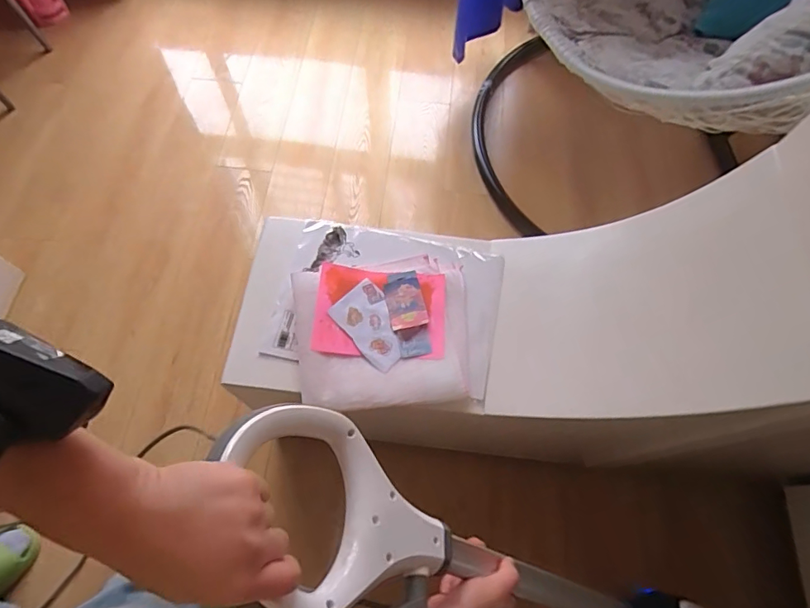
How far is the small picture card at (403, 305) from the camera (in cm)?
77.5
